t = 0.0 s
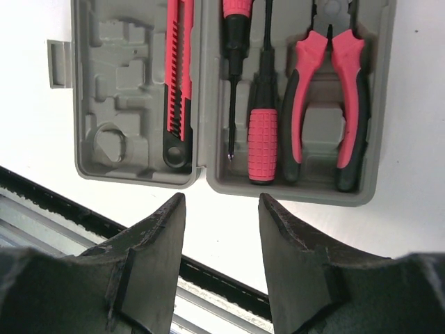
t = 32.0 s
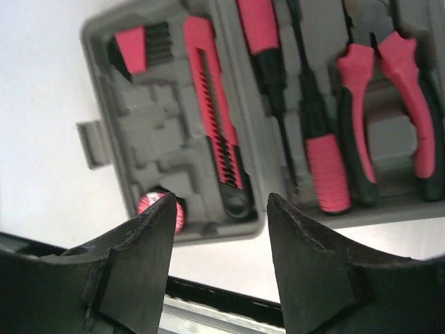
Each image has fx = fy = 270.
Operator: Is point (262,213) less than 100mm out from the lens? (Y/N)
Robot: N.
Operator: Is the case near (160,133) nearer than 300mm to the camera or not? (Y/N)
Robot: Y.
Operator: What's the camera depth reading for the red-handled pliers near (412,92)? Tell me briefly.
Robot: Somewhere near 166mm.
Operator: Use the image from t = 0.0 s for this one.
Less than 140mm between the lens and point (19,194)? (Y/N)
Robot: N.
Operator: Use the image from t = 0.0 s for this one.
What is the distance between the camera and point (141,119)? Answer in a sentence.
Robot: I'd say 240mm.
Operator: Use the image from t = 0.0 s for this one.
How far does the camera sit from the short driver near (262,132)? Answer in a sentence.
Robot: I'd say 200mm.
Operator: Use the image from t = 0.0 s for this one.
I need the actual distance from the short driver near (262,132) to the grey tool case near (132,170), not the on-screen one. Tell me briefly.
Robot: approx 124mm
